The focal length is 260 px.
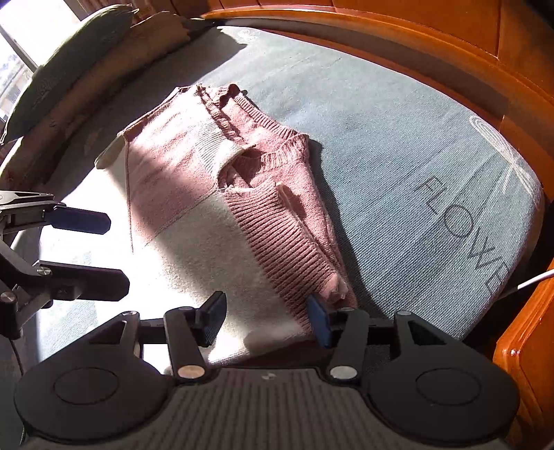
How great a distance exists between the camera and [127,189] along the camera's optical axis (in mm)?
313

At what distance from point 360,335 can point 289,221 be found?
125 millimetres

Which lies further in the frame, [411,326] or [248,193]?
[248,193]

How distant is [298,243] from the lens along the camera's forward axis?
7.10 inches

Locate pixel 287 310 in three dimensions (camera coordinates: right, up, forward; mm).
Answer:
(11, -47, 165)

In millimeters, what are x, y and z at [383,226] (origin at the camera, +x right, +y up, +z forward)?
(88, 10, 187)

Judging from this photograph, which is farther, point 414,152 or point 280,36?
point 280,36

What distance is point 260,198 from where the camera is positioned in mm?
210

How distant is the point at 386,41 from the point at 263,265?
332mm

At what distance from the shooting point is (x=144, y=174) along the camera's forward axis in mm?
305

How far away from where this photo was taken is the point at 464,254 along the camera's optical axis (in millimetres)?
157

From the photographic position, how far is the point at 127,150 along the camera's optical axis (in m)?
0.375

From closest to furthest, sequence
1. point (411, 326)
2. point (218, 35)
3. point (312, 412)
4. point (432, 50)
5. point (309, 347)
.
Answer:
point (312, 412) < point (411, 326) < point (309, 347) < point (432, 50) < point (218, 35)

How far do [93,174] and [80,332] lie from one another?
0.332m

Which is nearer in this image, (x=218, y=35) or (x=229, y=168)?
(x=229, y=168)

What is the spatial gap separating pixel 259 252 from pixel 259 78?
0.311 m

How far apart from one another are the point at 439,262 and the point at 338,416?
0.534 ft

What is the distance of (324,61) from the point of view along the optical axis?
325 millimetres

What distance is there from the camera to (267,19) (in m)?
0.442

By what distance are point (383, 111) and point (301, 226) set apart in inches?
6.82

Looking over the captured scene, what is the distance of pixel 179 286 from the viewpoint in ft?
0.665

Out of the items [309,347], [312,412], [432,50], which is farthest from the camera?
[432,50]

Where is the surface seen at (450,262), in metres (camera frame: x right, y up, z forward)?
(0.136, -0.018, 0.159)
